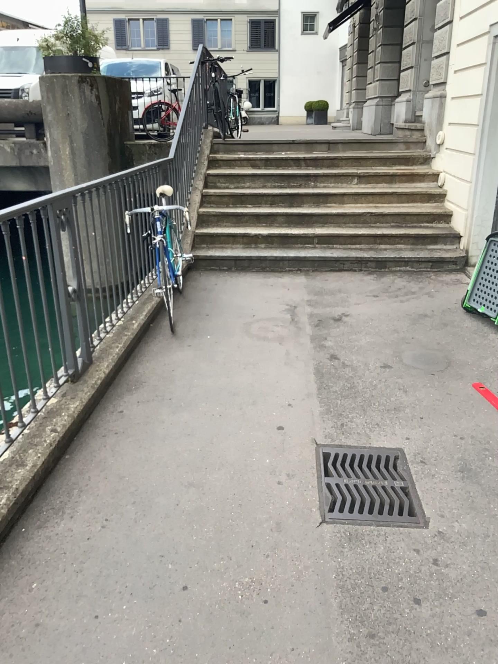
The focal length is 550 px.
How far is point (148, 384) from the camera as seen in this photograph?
3.33m

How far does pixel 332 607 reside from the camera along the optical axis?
1.82m

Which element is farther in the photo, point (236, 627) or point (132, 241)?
point (132, 241)

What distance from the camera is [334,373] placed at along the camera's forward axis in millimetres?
3475

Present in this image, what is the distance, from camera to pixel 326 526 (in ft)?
7.15

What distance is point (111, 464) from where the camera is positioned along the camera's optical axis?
2555mm

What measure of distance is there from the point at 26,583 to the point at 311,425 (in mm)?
1518

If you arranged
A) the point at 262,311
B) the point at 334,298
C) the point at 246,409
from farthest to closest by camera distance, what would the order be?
the point at 334,298, the point at 262,311, the point at 246,409

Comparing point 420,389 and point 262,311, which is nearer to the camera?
point 420,389

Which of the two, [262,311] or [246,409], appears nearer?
[246,409]

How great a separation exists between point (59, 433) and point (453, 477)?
1.82 meters

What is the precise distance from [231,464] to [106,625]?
0.95m

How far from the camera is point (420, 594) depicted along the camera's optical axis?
6.11ft

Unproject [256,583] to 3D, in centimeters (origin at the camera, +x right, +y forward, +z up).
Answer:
(3, 190, -89)

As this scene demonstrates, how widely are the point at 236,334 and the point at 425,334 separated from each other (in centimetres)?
138

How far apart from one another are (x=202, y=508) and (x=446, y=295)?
131 inches

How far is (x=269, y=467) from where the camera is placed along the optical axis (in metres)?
2.54

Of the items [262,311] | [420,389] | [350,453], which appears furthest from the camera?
[262,311]

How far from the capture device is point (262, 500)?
2324mm

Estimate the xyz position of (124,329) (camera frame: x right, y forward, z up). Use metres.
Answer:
(-0.83, 3.73, -0.03)

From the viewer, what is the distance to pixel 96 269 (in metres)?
3.38

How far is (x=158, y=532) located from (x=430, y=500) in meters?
1.13

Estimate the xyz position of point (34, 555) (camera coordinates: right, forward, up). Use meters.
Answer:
(-0.79, 2.03, -0.85)
